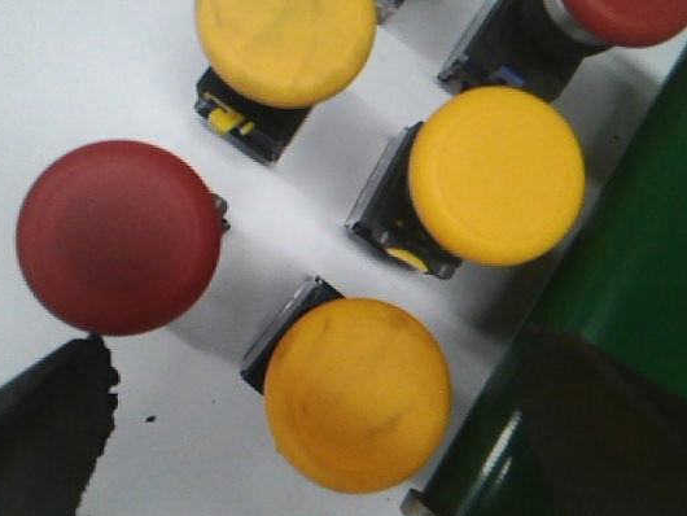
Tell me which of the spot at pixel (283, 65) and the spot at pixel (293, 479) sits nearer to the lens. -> spot at pixel (283, 65)
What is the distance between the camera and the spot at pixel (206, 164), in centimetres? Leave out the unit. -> 19.8
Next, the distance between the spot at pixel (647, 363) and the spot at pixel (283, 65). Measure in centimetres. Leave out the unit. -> 10.3
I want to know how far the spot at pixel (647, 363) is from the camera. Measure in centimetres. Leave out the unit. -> 14.7
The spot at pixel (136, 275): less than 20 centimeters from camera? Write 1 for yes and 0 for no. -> 1
